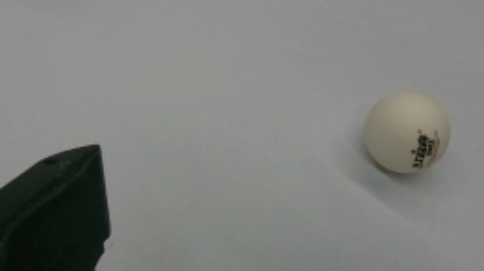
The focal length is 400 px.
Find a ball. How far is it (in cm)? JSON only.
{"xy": [407, 132], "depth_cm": 18.0}
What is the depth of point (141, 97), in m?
0.211
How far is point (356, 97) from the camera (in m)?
0.235
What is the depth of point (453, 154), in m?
0.217
